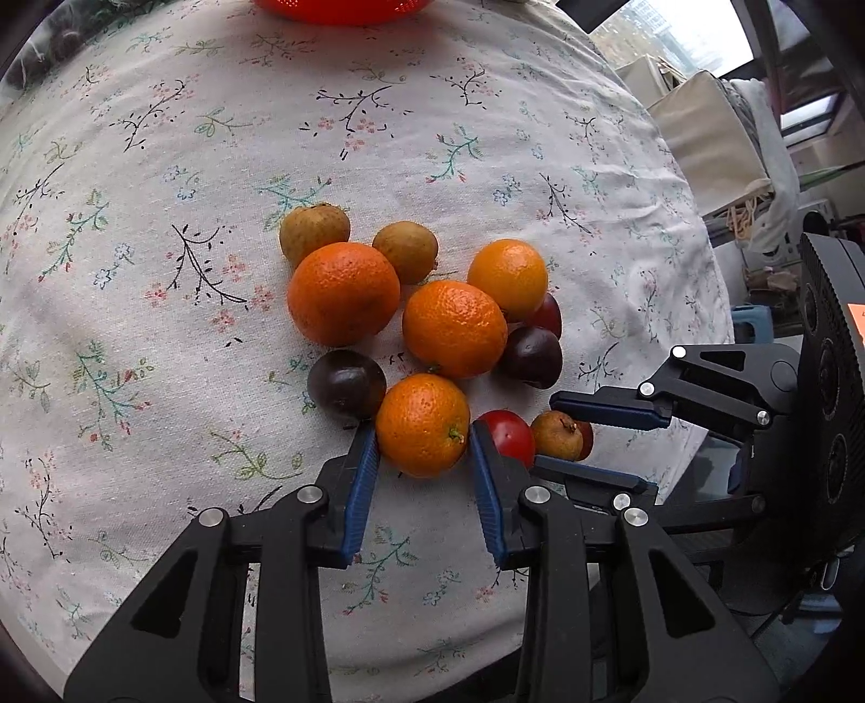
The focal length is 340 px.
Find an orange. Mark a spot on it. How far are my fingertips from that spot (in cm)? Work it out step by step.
Where the fingertips would meet: pixel (422, 433), depth ≈ 13.1 cm
Orange: pixel (423, 425), depth ≈ 10.7 cm
Forward = object depth − fingertip depth = 10.7 − 13.1 = -2.4 cm
Right of the fingertips ≈ 0.0 cm
Down from the fingertips ≈ -0.9 cm
Straight-line distance = √(forward² + right² + down²) = √((-2.4)² + 0.0² + (-0.9)²) = 2.6 cm
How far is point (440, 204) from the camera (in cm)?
15.4
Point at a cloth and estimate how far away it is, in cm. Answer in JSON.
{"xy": [162, 190], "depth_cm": 10.5}
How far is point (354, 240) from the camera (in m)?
0.138
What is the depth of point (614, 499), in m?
0.105
